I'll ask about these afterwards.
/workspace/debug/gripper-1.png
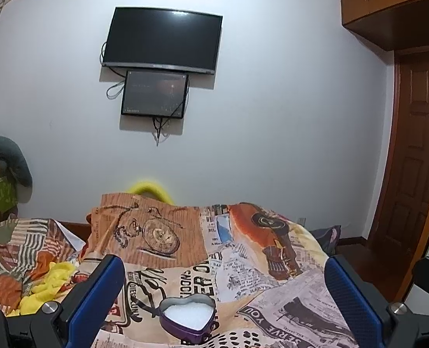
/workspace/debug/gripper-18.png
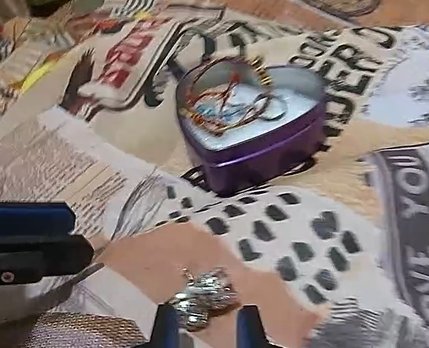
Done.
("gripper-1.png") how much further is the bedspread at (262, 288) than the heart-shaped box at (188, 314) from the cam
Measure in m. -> 0.08 m.
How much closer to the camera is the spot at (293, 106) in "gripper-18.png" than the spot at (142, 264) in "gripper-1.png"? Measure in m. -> 0.38 m.
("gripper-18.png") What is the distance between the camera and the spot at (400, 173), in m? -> 0.17 m.
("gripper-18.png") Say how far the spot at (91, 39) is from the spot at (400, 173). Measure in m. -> 0.34 m.
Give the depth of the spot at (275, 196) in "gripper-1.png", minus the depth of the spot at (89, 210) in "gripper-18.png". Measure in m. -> 1.56 m.
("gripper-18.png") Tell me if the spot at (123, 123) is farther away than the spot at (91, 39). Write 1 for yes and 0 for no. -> 0
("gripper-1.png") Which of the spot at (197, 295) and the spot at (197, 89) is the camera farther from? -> The spot at (197, 89).
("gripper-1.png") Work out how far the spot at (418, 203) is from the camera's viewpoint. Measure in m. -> 1.42 m.
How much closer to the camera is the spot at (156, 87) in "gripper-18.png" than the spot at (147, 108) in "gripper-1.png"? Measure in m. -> 1.08 m.
